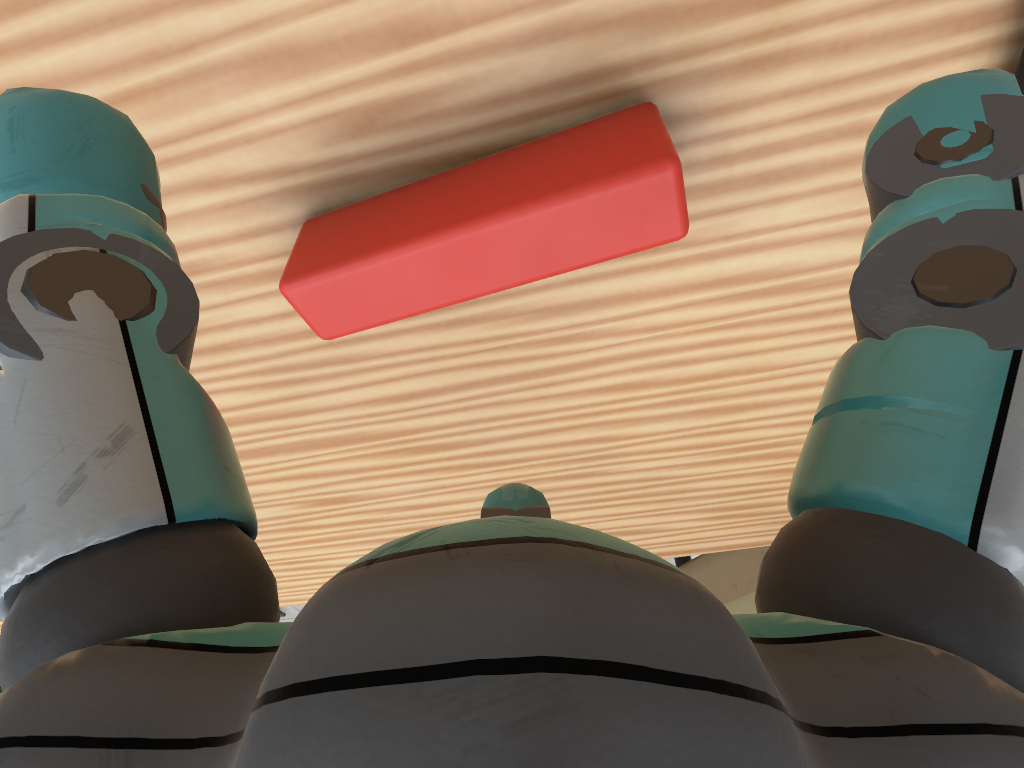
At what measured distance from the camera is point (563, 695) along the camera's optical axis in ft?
0.089

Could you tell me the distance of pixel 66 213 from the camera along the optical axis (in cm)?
7.3

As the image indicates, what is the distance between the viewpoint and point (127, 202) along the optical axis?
0.081m

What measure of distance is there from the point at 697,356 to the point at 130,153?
293 millimetres

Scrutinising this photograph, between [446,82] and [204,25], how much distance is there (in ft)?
0.279

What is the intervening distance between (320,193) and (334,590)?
24.2 centimetres

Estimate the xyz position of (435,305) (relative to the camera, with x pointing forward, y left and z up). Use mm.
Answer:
(230, 31, 32)

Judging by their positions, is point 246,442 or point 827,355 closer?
point 827,355

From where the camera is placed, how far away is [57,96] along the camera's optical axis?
8.4 cm

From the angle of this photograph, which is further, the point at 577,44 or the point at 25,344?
the point at 577,44

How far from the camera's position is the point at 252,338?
311mm

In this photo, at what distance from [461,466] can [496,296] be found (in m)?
0.163

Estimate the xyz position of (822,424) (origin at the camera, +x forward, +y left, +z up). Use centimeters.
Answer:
(6.8, -3.7, -0.5)

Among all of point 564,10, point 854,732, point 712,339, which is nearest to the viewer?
point 854,732

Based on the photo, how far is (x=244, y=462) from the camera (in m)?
0.403

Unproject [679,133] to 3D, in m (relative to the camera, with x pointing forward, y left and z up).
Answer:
(0.228, -0.068, 0.102)

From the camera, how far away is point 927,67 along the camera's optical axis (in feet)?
0.692

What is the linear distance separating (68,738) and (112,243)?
5.8cm

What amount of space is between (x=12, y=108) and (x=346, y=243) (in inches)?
5.64

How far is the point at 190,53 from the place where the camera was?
203 mm

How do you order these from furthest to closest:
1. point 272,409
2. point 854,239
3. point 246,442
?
point 246,442 → point 272,409 → point 854,239

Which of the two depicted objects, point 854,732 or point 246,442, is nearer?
point 854,732

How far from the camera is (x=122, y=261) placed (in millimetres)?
71
